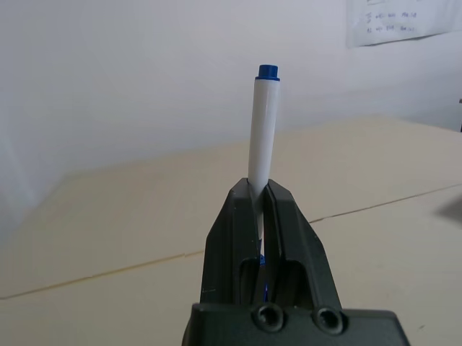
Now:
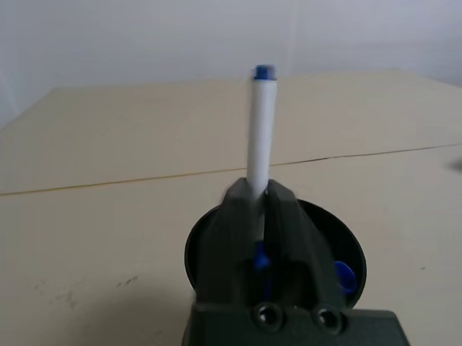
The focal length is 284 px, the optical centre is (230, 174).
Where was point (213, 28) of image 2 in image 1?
[208, 98]
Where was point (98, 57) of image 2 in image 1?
[107, 135]
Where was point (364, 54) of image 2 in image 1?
[350, 103]
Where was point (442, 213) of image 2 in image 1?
[436, 266]
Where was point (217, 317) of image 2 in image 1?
on the gripper
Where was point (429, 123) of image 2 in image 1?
[416, 170]
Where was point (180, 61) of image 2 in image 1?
[180, 130]
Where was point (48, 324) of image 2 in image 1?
out of view
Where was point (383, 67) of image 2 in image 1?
[369, 112]
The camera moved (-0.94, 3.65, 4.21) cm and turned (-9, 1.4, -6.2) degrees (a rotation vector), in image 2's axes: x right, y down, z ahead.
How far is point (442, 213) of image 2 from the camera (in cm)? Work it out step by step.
Match in image 1: (436, 266)
Lens distortion: small
Without the rotation = (436, 266) rotated by (9, -1.4, 6.2) degrees = (409, 237)
Parallax in x = 409 - 442 = -33 px
Pixels from centre = 409 - 230 = 179 px
Depth = (focal length * move right - pixels from centre * move ahead) / parallax = (284 * (-0.94) - 179 * 4.21) / (-33) = (-266.96 - 753.59) / (-33) = -1020.55 / (-33) = 30.9 cm
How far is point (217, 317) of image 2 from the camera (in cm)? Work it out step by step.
Match in image 1: it moves with the camera, so can't triangulate
Depth ~ 5.7 cm
